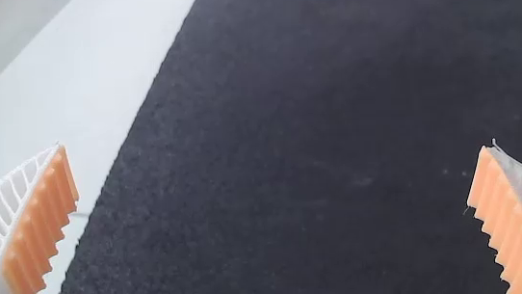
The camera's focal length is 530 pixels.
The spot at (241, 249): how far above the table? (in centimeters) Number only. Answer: 0.0
